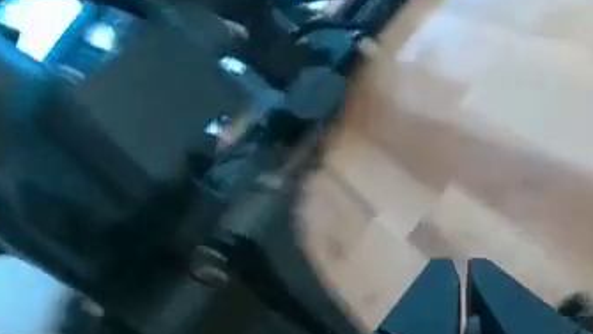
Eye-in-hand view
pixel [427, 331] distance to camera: 72 mm.
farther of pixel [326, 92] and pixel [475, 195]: Pixel [475, 195].
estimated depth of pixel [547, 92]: 307 mm.
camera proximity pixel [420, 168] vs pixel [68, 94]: Pixel [68, 94].
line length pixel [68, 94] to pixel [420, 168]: 255 mm.
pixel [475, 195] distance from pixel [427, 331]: 251 mm.
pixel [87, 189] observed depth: 182 mm.
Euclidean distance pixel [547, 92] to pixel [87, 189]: 243 mm.
